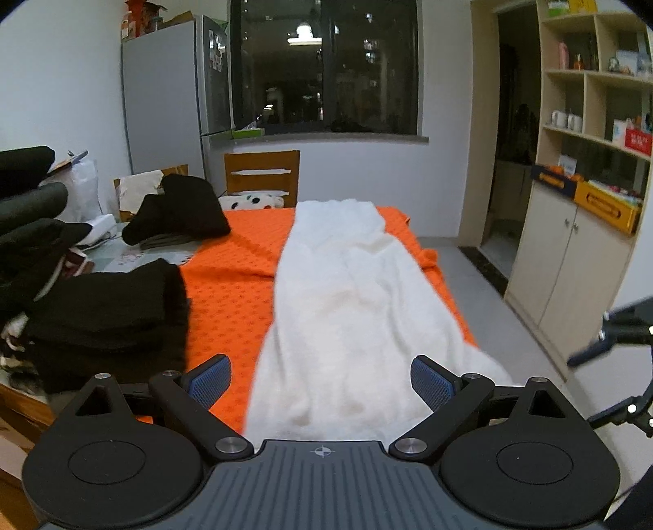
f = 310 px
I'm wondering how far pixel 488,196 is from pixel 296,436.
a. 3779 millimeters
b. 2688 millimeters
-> b
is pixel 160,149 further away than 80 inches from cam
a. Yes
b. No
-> b
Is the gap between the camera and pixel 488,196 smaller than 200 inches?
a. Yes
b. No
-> a
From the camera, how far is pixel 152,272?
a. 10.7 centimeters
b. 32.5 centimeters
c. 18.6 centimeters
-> b
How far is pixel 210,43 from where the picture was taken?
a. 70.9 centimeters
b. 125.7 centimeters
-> b
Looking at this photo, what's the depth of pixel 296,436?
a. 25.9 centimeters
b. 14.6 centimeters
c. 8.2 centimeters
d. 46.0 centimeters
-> a
